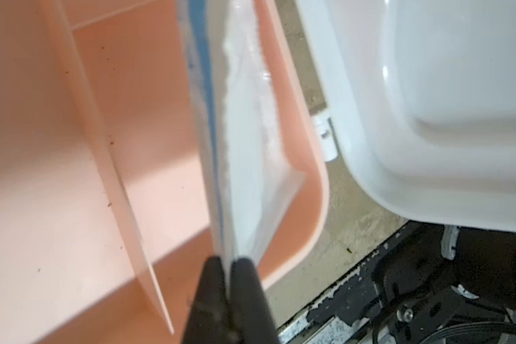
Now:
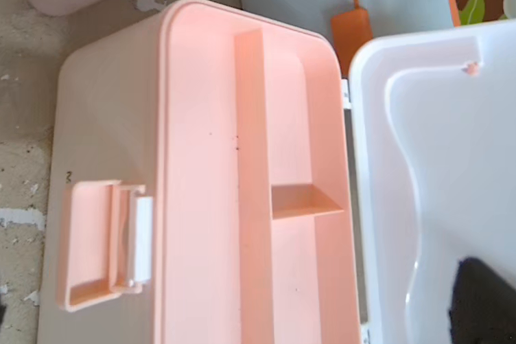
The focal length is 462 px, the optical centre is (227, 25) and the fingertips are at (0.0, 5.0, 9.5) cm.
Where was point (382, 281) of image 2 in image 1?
[342, 38]
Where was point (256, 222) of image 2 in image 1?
[61, 39]
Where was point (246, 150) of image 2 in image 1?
out of view
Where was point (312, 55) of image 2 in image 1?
out of view
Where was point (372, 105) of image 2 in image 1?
out of view
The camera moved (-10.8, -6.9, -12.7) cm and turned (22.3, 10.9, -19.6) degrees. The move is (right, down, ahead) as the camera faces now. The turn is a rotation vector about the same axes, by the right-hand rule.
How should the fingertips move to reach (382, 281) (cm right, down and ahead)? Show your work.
In image 1: (342, 38)
Lens distortion: small
Without the rotation = (342, 38) rotated by (-22.3, -10.9, 19.6) degrees = (215, 251)
Shift in x = 215 − 382 = -167 px
Pixels from centre = 215 − 227 = -12 px
Depth = (focal length × move right − pixels from centre × move ahead) / shift = (462 × (-10.8) − (-12) × (-12.7)) / (-167) = (-4989.6 − 152.4) / (-167) = -5142 / (-167) = 30.8 cm
Right of the camera ≈ 10.4 cm
Down from the camera ≈ 16.0 cm
From the fingertips = (right, down, depth) − fingertips = (10.4, 16.0, 30.8) − (0.0, 5.0, 9.5) = (10.4, 11.0, 21.3) cm
Would the fingertips close on that exact spot? no
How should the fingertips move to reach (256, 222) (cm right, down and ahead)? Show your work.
In image 1: (61, 39)
Lens distortion: small
Without the rotation = (61, 39) rotated by (-22.3, -10.9, 19.6) degrees = (-90, 152)
Shift in x = -90 − 256 = -346 px
Pixels from centre = -90 − 227 = -317 px
Depth = (focal length × move right − pixels from centre × move ahead) / shift = (462 × (-10.8) − (-317) × (-12.7)) / (-346) = (-4989.6 − 4025.9) / (-346) = -9015.5 / (-346) = 26.1 cm
Right of the camera ≈ 1.7 cm
Down from the camera ≈ 10.4 cm
From the fingertips = (right, down, depth) − fingertips = (1.7, 10.4, 26.1) − (0.0, 5.0, 9.5) = (1.7, 5.4, 16.6) cm
Would the fingertips close on that exact spot? no
